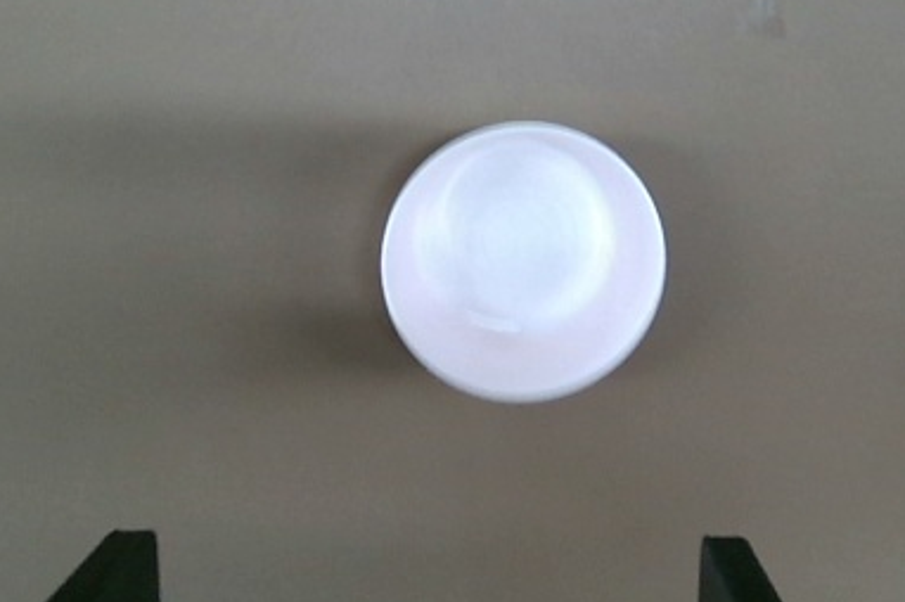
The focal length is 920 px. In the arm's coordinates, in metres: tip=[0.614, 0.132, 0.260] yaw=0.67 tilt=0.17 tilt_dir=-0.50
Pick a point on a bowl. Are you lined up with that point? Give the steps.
Bowl: pixel (524, 259)
Going straight down, the gripper lands at: (429, 210)
Error right in the image ≈ 0.043 m
Error up in the image ≈ -0.026 m
Image right, in the arm's axes = (cos(yaw), sin(yaw)) = (cos(0.67), sin(0.67)) = (0.784, 0.621)
Image up, in the arm's axes = (-sin(yaw), cos(yaw)) = (-0.621, 0.784)
Move = error right × image right + error up × image up = 0.043 × (0.784, 0.621) + (-0.026) × (-0.621, 0.784) = (0.050, 0.006) m
Target = tip + move = (0.614, 0.132) + (0.050, 0.006) = (0.664, 0.138) m
Length of the move = √(0.050² + 0.006²) = 0.050 m
Lined up (within 0.02 m)? 0.050 ≥ 0.02, so no
